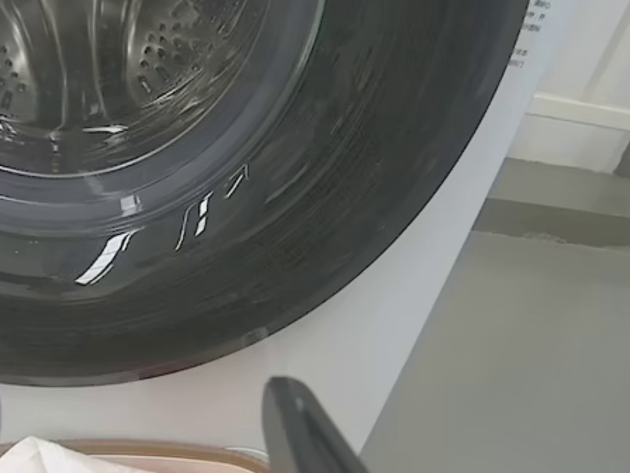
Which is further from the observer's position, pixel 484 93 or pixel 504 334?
pixel 504 334

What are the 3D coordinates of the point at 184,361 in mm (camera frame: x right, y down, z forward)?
(-83, 82, 442)

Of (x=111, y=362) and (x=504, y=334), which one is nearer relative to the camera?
(x=111, y=362)

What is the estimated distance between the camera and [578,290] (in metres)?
1.301

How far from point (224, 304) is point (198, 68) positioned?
146 millimetres

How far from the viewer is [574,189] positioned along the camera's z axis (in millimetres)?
1554

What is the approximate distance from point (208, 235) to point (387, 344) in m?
0.181

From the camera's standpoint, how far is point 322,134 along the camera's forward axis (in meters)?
0.400

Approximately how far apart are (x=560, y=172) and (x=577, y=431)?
2.612ft

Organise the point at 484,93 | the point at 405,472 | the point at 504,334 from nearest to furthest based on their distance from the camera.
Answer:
1. the point at 484,93
2. the point at 405,472
3. the point at 504,334

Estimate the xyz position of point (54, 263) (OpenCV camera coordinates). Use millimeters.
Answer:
(-159, 16, 403)

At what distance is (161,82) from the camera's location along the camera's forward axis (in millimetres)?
426

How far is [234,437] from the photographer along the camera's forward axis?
544 mm

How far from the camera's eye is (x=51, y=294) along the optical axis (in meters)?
0.398

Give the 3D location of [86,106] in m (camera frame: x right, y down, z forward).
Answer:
(-0.144, -0.085, 0.427)

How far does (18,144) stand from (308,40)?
0.191 metres

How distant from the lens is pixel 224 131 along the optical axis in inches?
16.89

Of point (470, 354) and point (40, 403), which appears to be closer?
point (40, 403)

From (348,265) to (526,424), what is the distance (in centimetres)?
58.3

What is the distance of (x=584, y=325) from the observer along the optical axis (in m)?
1.198

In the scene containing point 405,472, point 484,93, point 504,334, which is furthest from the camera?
point 504,334

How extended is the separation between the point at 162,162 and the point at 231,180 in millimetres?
48

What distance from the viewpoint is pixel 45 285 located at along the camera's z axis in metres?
0.397
